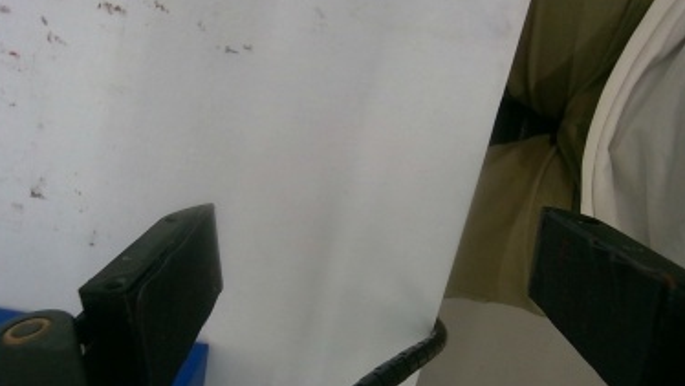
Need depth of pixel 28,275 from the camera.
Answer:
23.9 centimetres
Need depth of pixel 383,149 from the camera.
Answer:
24.3 centimetres
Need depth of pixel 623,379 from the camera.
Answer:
7.1 centimetres
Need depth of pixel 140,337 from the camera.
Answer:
6.3 centimetres
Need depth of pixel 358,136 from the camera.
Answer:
24.1 centimetres
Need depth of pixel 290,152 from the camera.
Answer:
23.9 centimetres
